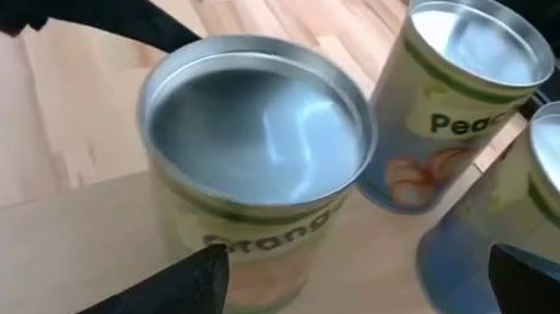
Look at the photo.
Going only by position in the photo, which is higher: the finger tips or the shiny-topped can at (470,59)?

the shiny-topped can at (470,59)

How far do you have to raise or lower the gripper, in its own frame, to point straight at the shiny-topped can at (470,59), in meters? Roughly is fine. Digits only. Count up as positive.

0.05

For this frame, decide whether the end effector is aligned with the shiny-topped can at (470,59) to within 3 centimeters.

no

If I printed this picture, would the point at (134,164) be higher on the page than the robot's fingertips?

yes

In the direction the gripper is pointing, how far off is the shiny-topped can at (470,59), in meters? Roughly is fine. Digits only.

0.07

